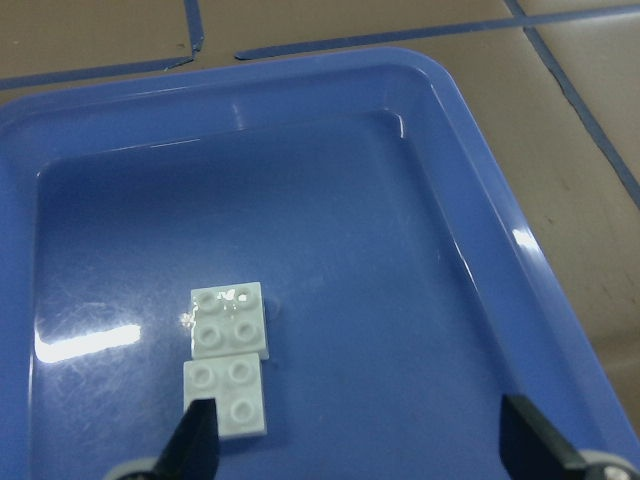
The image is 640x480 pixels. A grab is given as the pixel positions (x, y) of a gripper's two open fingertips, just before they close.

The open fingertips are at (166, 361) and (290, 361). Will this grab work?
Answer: Yes

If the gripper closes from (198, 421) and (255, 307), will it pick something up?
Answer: No

